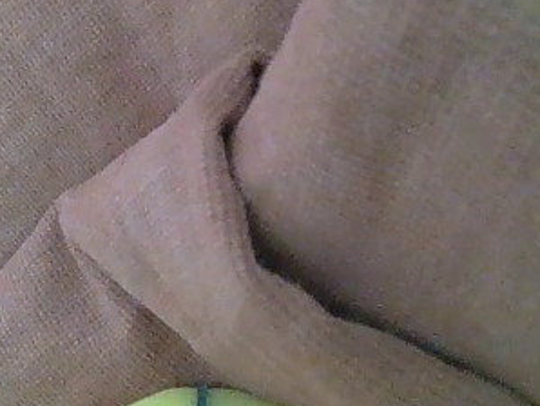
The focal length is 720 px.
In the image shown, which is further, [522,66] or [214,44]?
[214,44]

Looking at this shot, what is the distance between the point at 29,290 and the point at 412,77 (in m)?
0.060

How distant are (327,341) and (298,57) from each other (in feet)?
0.093

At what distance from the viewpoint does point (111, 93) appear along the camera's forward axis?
10.1 cm

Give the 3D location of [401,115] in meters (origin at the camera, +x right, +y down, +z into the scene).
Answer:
(0.012, -0.008, 0.066)

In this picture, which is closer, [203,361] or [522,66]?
[522,66]

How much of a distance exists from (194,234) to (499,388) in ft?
0.112

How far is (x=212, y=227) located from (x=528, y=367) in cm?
3.3

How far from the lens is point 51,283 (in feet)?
0.311

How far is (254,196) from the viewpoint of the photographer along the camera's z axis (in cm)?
7.6

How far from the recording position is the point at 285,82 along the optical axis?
0.071 m

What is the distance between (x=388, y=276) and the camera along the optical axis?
7.5cm

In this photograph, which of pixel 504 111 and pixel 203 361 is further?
pixel 203 361

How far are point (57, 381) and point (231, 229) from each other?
1.54 inches

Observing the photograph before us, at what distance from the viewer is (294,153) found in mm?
72

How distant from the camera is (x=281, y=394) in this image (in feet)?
0.256

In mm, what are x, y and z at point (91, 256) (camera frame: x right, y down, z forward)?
(-23, 7, 90)

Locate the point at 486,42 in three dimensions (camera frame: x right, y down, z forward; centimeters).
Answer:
(1.8, -1.4, 6.1)

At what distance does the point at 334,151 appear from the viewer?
7.0cm

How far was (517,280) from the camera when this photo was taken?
6.9 centimetres

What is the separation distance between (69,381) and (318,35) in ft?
0.191
